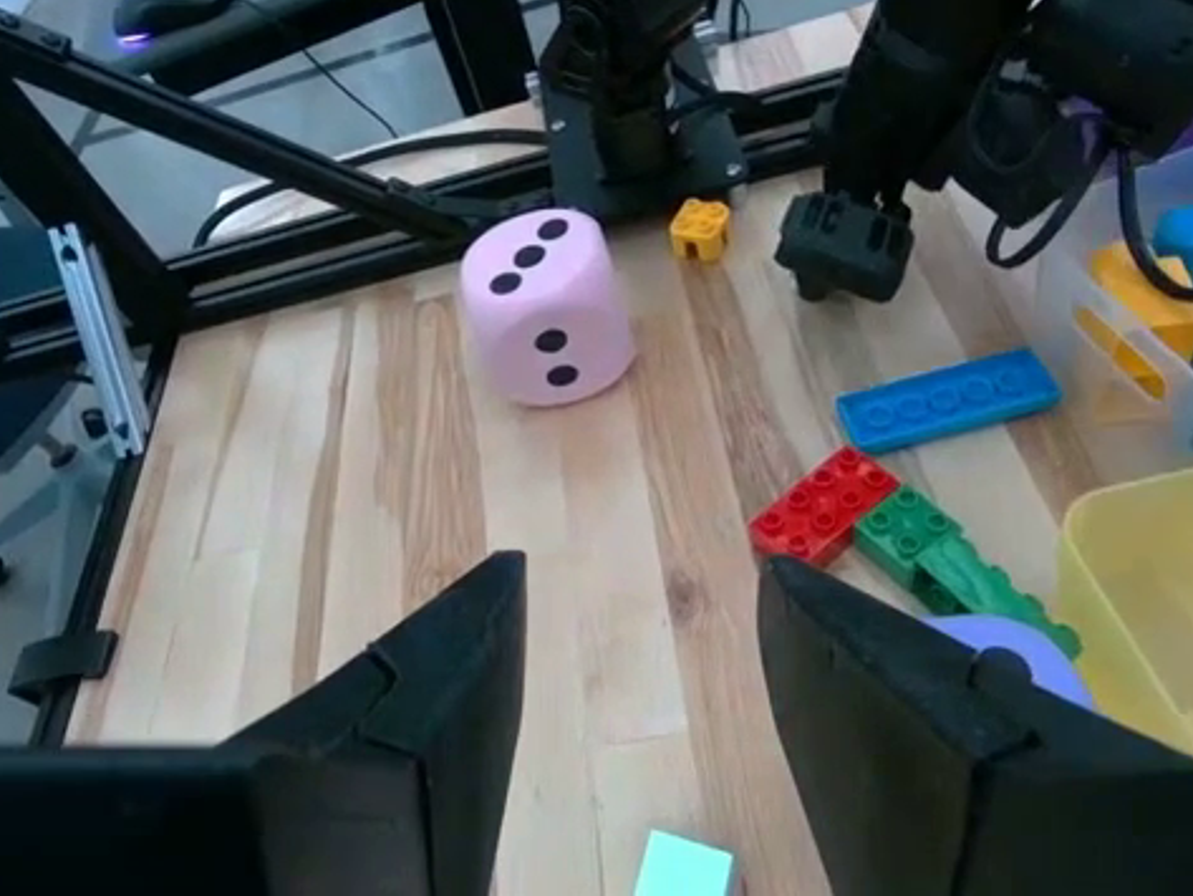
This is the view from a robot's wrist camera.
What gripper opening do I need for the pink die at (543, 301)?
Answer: 7.9 cm
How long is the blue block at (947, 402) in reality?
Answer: 9.8 cm
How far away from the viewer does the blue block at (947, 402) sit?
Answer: 39.7 cm
